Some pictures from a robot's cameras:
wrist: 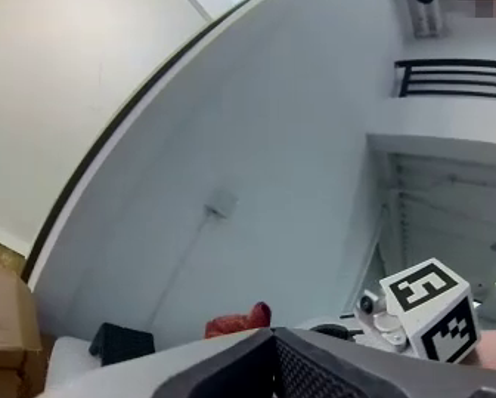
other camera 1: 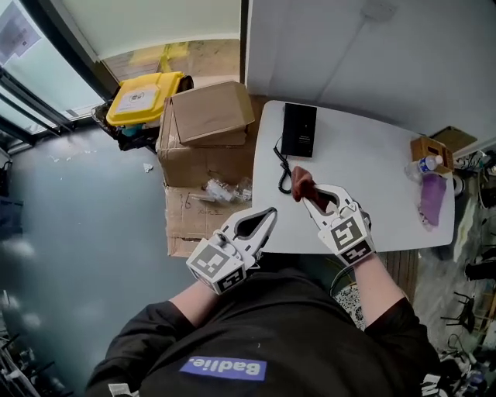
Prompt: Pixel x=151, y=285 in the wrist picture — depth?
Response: Around 58.8 cm.

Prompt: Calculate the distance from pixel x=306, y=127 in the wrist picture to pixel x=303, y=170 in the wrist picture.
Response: Just about 19.7 cm.

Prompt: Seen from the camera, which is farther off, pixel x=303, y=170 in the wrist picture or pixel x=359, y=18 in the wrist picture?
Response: Pixel x=359, y=18 in the wrist picture lies farther out.

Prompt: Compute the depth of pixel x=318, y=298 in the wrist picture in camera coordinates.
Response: Close to 133.8 cm.

